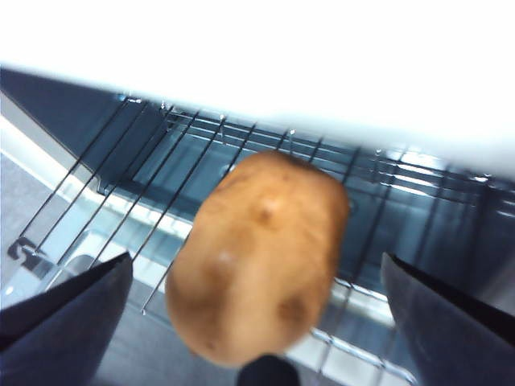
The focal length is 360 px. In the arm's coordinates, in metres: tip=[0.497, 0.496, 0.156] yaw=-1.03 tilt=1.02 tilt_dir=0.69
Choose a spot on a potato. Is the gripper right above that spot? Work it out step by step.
Potato: pixel (257, 257)
Where the gripper would land: (263, 261)
Gap right in the image ≈ 0.002 m
Gap up in the image ≈ -0.007 m
Image right, in the arm's axes = (cos(yaw), sin(yaw)) = (cos(-1.03), sin(-1.03)) = (0.515, -0.857)
Image up, in the arm's axes = (-sin(yaw), cos(yaw)) = (0.857, 0.515)
Move = gap right × image right + gap up × image up = 0.002 × (0.515, -0.857) + (-0.007) × (0.857, 0.515) = (-0.005, -0.005) m
New position = tip + move = (0.497, 0.496) + (-0.005, -0.005) = (0.492, 0.491) m
Distance to move = √((-0.005)² + (-0.005)²) = 0.007 m
Lined up (within 0.02 m)? 0.007 < 0.02, so yes
